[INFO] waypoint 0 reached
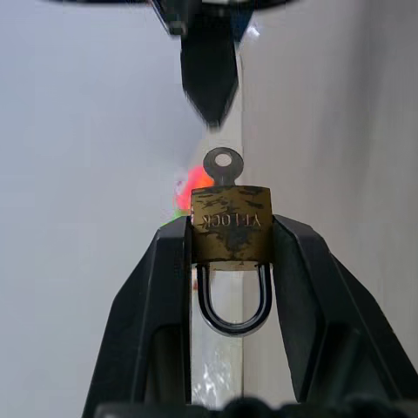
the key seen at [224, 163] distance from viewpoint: 11.2 cm
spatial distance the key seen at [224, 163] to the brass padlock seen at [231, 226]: 3.0 cm
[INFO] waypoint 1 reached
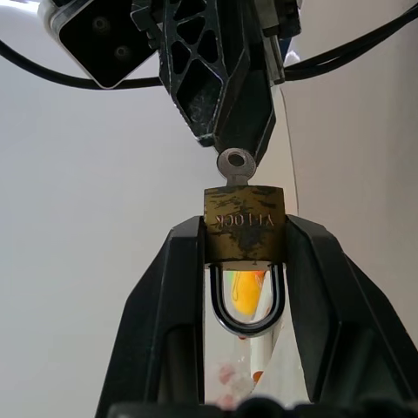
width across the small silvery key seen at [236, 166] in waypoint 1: 1.2 cm
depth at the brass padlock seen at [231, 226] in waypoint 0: 8.8 cm
